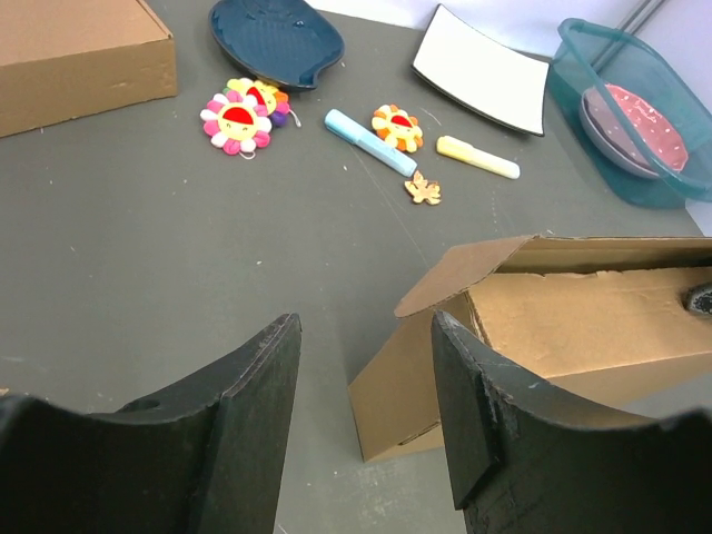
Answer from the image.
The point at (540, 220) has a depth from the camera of 55.3 cm.
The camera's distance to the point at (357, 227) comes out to 44.4 cm.
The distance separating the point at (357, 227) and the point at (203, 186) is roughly 15.4 cm.
